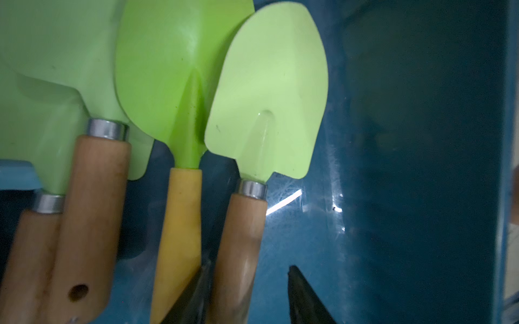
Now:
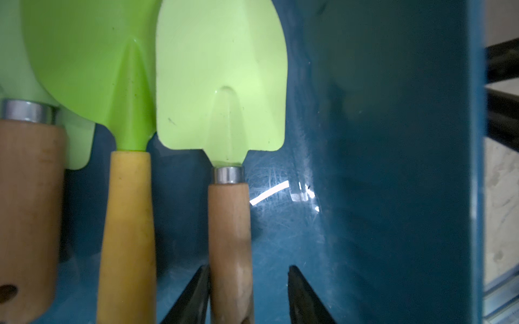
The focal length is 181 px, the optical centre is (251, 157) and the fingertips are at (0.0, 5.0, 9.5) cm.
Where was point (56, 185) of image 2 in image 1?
[122, 195]
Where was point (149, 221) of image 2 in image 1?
[198, 232]
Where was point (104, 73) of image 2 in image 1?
[171, 98]
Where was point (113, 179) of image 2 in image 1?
[173, 193]
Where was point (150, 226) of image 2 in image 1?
[199, 237]
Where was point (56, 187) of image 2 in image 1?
[121, 197]
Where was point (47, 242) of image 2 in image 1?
[112, 246]
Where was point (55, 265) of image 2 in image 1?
[113, 267]
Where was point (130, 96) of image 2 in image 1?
[191, 119]
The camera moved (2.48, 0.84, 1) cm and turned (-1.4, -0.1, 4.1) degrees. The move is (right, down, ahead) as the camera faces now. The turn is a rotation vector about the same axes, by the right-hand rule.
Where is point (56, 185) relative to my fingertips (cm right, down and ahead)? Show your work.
Same point in image 1: (122, 195)
Lens distortion: small
With the camera's turn undone = (122, 195) rotated by (1.4, 0.1, -4.1) degrees = (126, 199)
Disparity in x = 126 − 56 = 70 px
Pixels from centre = 126 − 251 = -125 px
Depth = (focal length × move right − pixels from centre × move ahead) ÷ disparity = (181 × 2.48 − (-125) × 1) ÷ 70 = (448.88 − (-125)) ÷ 70 = 573.88 ÷ 70 = 8.2 cm
Right of the camera = (x − centre x) × depth ÷ focal length = (56 − 251) × 8.2 ÷ 181 = -8.8 cm
Down from the camera = (y − centre y) × depth ÷ focal length = (185 − 157) × 8.2 ÷ 181 = 1.3 cm
From the fingertips = (right, down, depth) − fingertips = (-8.8, 1.3, 8.2) − (0.0, 5.0, 9.5) = (-8.8, -3.7, -1.3) cm
Between the fingers? no
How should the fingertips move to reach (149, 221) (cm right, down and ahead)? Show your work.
Same point in image 1: (198, 232)
Lens distortion: small
With the camera's turn undone = (198, 232) rotated by (1.4, 0.1, -4.1) degrees = (204, 230)
Disparity in x = 204 − 149 = 55 px
Pixels from centre = 204 − 251 = -47 px
Depth = (focal length × move right − pixels from centre × move ahead) ÷ disparity = (181 × 2.48 − (-47) × 1) ÷ 55 = (448.88 − (-47)) ÷ 55 = 495.88 ÷ 55 = 9.0 cm
Right of the camera ≈ -5.1 cm
Down from the camera ≈ 3.0 cm
From the fingertips = (right, down, depth) − fingertips = (-5.1, 3.0, 9.0) − (0.0, 5.0, 9.5) = (-5.1, -2.0, -0.5) cm
Between the fingers? no
